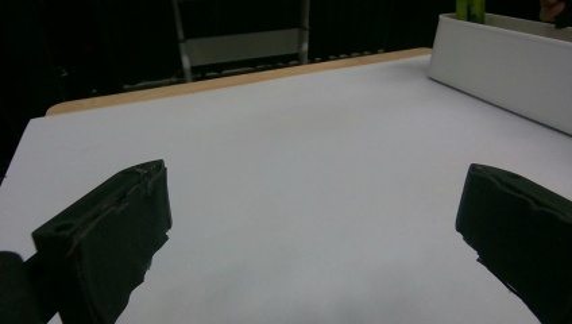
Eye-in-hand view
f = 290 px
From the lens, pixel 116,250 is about 6 centimeters away.
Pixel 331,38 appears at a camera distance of 240 centimeters.
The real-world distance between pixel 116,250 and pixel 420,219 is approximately 22 centimeters.
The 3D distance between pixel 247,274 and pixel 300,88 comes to 32 centimeters.
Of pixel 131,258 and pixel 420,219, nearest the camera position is pixel 131,258.
